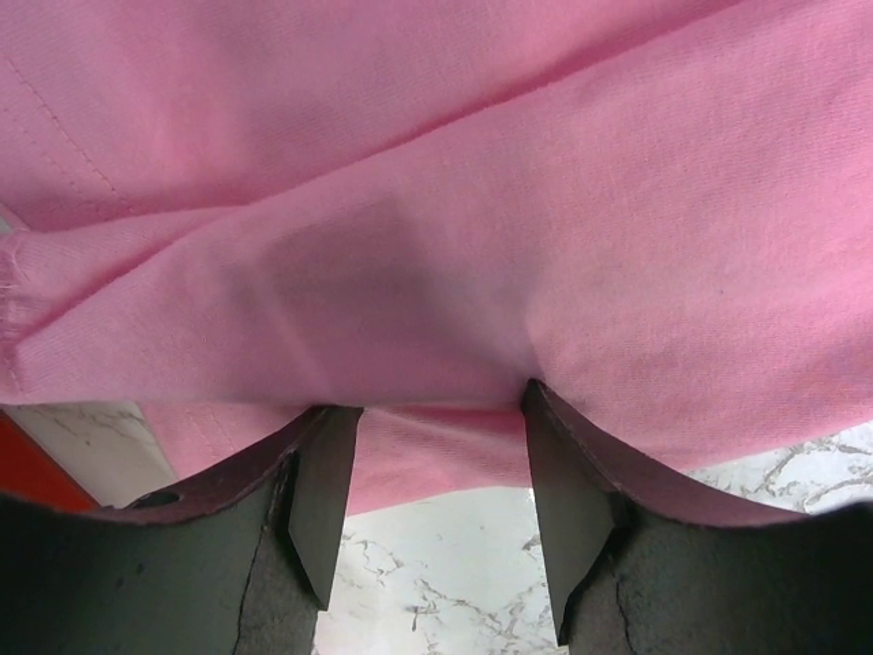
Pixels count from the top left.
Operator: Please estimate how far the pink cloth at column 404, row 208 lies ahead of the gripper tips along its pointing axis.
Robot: around 0.009 meters
